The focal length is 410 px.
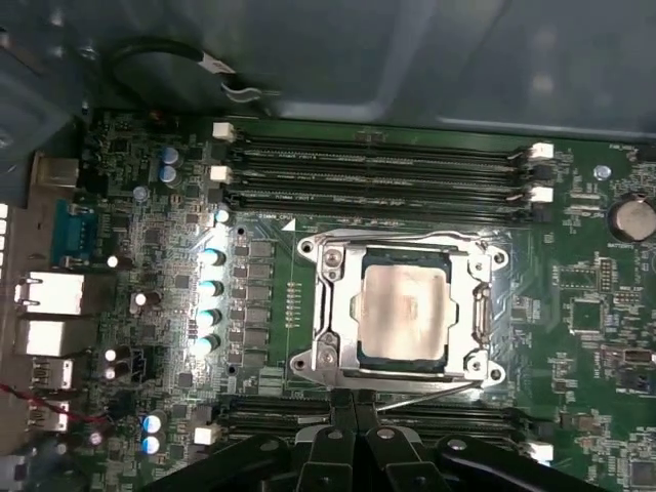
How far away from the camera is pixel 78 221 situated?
18.6 centimetres

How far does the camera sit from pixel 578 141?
0.204 m

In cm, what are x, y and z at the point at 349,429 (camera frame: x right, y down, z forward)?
(0.7, 5.2, 11.8)

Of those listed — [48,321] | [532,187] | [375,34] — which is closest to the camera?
[375,34]

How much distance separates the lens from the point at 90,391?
18.8 cm

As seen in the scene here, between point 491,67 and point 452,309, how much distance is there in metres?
0.104

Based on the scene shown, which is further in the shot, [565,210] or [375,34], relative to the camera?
[565,210]

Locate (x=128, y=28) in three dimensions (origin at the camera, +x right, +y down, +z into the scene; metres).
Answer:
(-0.067, -0.076, 0.137)

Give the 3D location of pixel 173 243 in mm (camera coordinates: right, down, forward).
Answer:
(-73, -3, 195)

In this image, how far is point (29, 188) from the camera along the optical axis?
6.52 inches

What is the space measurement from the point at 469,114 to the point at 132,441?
0.219 m

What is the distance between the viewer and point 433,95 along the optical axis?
6.81 inches

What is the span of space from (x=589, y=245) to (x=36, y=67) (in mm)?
243

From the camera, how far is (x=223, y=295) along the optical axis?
0.636ft

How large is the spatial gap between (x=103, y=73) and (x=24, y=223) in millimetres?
70

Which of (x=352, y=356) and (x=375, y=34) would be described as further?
(x=352, y=356)

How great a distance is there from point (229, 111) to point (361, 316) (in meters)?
0.117

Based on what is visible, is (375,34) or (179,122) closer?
(375,34)

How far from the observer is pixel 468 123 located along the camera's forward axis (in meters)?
0.197

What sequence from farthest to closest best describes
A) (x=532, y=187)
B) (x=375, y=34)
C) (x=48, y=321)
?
(x=532, y=187), (x=48, y=321), (x=375, y=34)

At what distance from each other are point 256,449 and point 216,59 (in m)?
0.139

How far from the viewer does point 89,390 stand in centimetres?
18.8

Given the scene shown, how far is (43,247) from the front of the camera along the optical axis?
17.6cm
